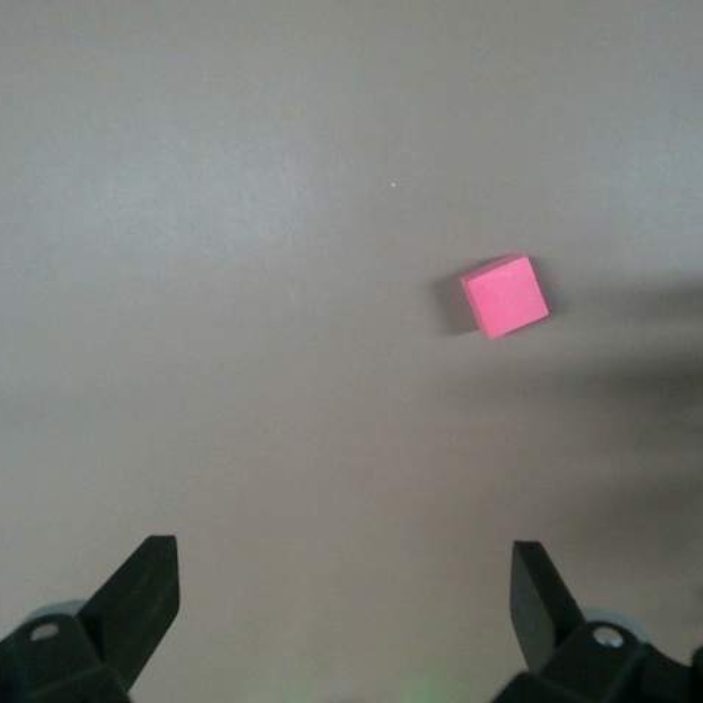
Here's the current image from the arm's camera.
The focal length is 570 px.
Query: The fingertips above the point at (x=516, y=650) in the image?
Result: yes
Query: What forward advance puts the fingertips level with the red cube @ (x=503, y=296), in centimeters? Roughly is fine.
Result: 37 cm
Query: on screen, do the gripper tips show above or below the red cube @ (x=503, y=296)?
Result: below
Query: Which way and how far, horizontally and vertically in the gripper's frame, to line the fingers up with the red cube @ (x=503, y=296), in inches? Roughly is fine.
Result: right 5 in and up 3 in
